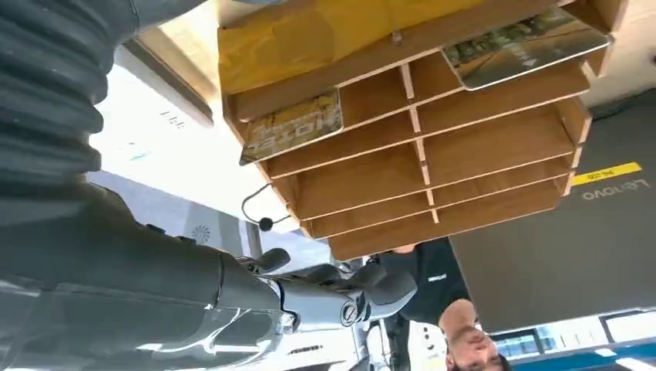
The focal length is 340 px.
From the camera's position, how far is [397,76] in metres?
0.206

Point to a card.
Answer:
(292, 125)
